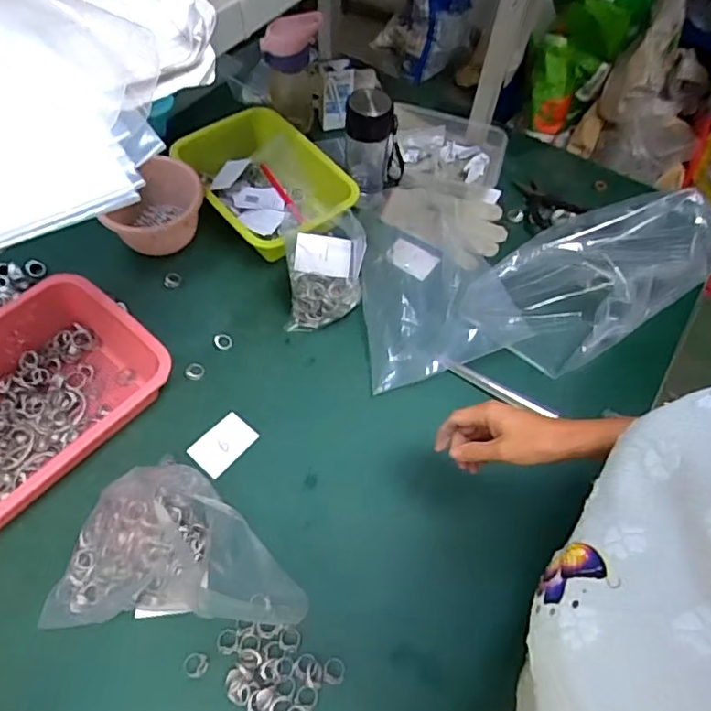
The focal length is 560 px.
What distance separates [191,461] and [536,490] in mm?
415

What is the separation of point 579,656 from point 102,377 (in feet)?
2.175

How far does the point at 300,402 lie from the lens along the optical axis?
0.738 m

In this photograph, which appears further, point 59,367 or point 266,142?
point 266,142

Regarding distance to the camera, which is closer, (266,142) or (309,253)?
(309,253)

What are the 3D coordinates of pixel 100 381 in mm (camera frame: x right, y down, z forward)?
(-336, 34, 739)

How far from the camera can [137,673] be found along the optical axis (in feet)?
1.857

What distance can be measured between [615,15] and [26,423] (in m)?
1.839

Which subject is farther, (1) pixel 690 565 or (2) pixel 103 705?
(2) pixel 103 705

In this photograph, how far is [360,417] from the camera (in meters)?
0.729

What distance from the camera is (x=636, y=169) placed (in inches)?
66.64

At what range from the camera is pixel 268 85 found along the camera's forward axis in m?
1.025

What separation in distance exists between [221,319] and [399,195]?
0.361 meters

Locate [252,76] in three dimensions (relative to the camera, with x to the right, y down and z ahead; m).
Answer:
(-0.185, -0.499, 0.999)

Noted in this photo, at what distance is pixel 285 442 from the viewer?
70.8cm

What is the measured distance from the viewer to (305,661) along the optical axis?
0.577m

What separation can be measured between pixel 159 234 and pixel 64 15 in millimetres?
519

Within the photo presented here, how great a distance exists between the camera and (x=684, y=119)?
5.836 feet

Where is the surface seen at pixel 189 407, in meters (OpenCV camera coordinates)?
(-0.212, 0.067, 0.719)

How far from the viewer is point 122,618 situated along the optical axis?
59.3 cm

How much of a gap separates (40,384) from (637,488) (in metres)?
0.698

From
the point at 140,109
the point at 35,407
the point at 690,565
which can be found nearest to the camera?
the point at 690,565

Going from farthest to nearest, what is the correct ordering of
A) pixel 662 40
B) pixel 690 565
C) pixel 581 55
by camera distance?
pixel 581 55 → pixel 662 40 → pixel 690 565
